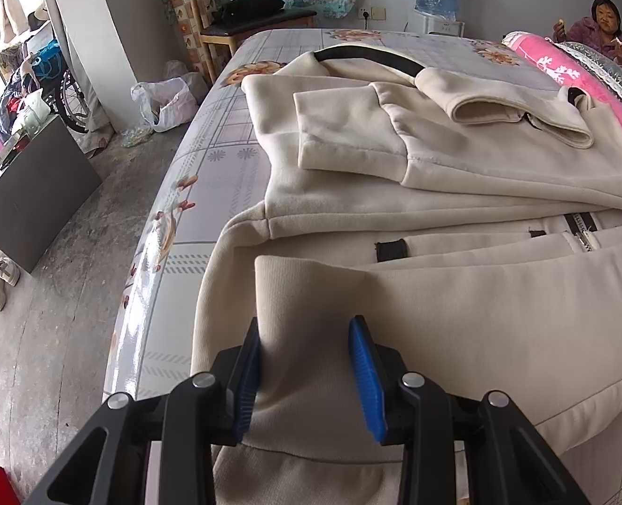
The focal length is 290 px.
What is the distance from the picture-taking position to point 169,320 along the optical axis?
140 mm

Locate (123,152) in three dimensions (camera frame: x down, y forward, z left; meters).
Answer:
(-0.488, 1.123, 0.901)

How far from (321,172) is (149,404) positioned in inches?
5.68

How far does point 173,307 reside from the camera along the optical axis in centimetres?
14.3

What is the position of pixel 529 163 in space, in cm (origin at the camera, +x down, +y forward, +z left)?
(-7.2, 17.4, -17.5)

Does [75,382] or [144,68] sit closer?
[75,382]

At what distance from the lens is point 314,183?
0.16m

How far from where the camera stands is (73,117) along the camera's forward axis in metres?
1.14

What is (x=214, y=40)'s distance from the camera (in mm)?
868

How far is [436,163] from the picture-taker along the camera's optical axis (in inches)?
6.05

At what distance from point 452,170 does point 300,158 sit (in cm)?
9.0

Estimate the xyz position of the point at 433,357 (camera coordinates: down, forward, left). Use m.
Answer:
(0.045, 0.111, -0.053)

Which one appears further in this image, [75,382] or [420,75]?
[75,382]

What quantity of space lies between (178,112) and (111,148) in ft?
1.48

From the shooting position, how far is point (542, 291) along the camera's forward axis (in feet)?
0.39

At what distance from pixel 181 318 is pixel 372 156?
138 mm

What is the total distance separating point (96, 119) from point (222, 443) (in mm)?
1703

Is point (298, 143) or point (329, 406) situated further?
point (298, 143)

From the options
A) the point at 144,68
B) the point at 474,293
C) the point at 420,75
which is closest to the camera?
the point at 474,293

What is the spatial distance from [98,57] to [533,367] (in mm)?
1687

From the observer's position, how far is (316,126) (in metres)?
0.18

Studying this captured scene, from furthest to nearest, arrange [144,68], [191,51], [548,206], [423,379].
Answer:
[191,51] → [144,68] → [548,206] → [423,379]

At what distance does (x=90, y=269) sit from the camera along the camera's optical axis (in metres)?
0.77
